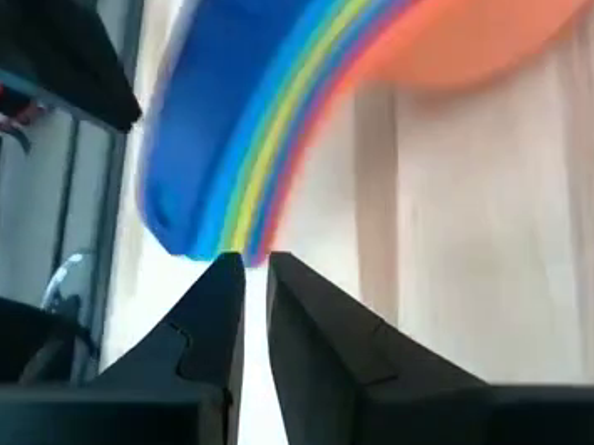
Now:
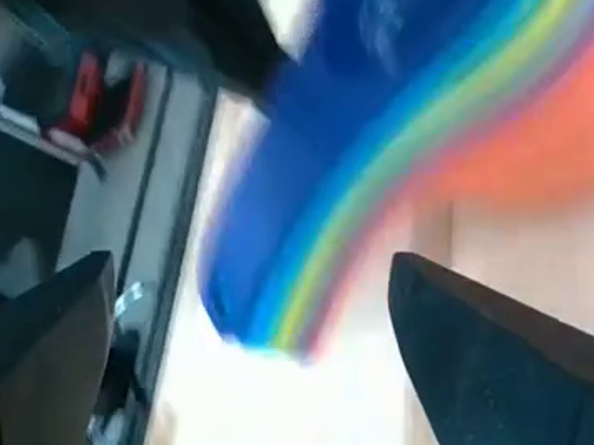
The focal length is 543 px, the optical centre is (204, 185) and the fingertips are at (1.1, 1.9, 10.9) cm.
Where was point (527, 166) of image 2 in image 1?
[467, 43]
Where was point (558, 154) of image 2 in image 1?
[495, 28]
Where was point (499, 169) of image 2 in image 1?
[441, 48]
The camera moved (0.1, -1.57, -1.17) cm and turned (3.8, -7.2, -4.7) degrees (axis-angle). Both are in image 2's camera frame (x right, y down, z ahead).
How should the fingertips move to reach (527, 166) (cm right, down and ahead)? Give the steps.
Same point in image 1: (467, 43)
Lens distortion: small
Without the rotation = (467, 43) rotated by (-3.8, 7.2, 4.7) degrees = (563, 98)
Disparity in y = 98 − 166 = -68 px
Pixels from centre = 98 − 185 = -87 px
Depth = (focal length × move down − pixels from centre × move ahead) / disparity = (543 × (-1.57) − (-87) × (-1.17)) / (-68) = (-852.51 − 101.79) / (-68) = -954.3 / (-68) = 14.0 cm
Right of the camera = (x − centre x) × depth / focal length = (527 − 204) × 14.0 / 543 = 8.3 cm
Down from the camera = (y − centre y) × depth / focal length = (166 − 185) × 14.0 / 543 = -0.5 cm
Offset = (right, down, depth) − fingertips = (8.3, -0.5, 14.0) − (1.1, 1.9, 10.9) = (7.2, -2.4, 3.1) cm
If I closed now, would that point be between the fingertips? no
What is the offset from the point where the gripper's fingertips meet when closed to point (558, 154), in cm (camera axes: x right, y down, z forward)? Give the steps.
Same point in image 1: (495, 28)
Lens distortion: small
Without the rotation = (495, 28) rotated by (-3.8, 7.2, 4.7) degrees = (596, 84)
Disparity in y = 84 − 154 = -70 px
Pixels from centre = 84 − 185 = -101 px
Depth = (focal length × move down − pixels from centre × move ahead) / disparity = (543 × (-1.57) − (-101) × (-1.17)) / (-70) = (-852.51 − 118.17) / (-70) = -970.68 / (-70) = 13.9 cm
Right of the camera = (x − centre x) × depth / focal length = (558 − 204) × 13.9 / 543 = 9.1 cm
Down from the camera = (y − centre y) × depth / focal length = (154 − 185) × 13.9 / 543 = -0.8 cm
Offset = (right, down, depth) − fingertips = (9.1, -0.8, 13.9) − (1.1, 1.9, 10.9) = (8.0, -2.7, 3.0) cm
If I closed now, would that point be between the fingertips? no
